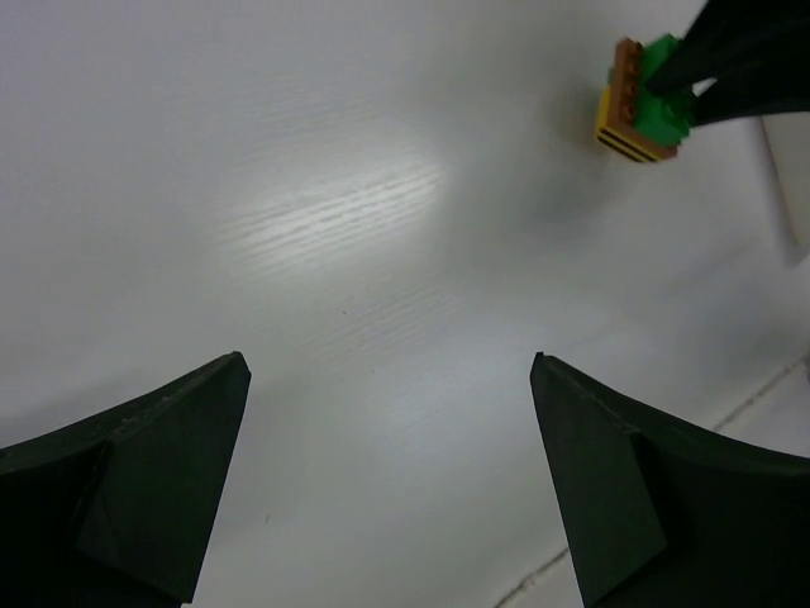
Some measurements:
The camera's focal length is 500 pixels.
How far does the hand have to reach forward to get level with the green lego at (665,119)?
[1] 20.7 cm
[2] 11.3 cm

[1] 20.7 cm

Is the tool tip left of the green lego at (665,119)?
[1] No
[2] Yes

[2] Yes

